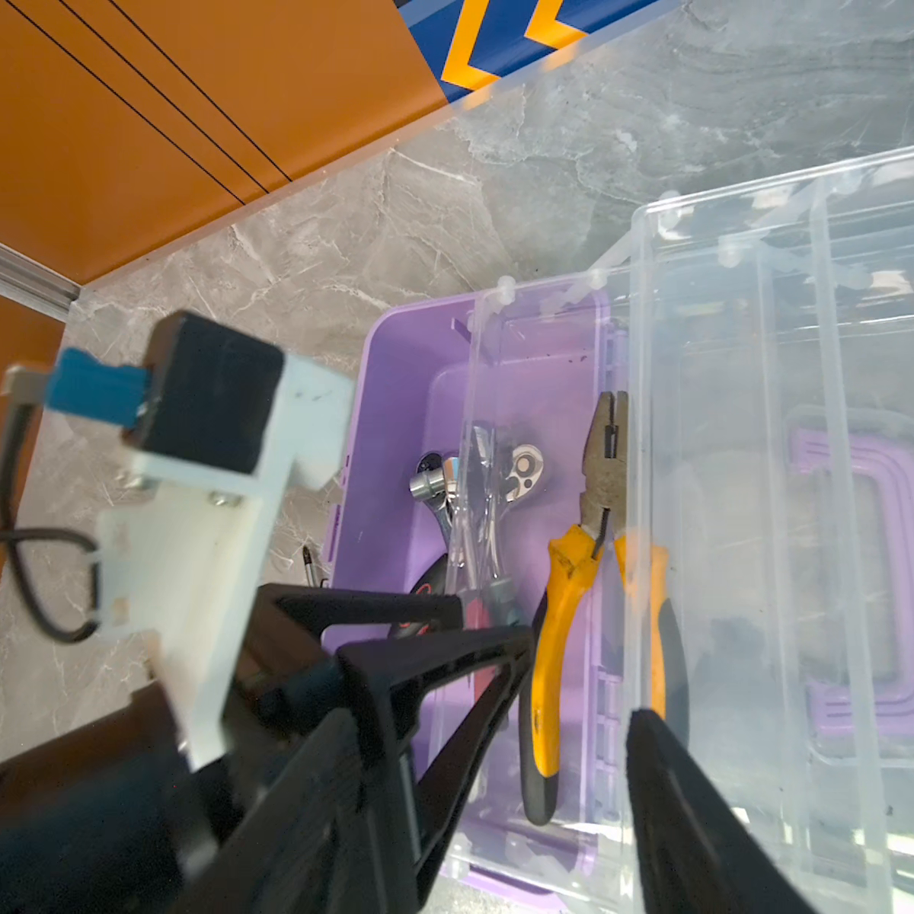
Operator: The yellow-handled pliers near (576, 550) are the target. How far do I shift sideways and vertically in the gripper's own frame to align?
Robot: 3.7 cm to the right, then 4.3 cm down.
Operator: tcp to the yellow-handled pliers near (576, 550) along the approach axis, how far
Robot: 10.6 cm.
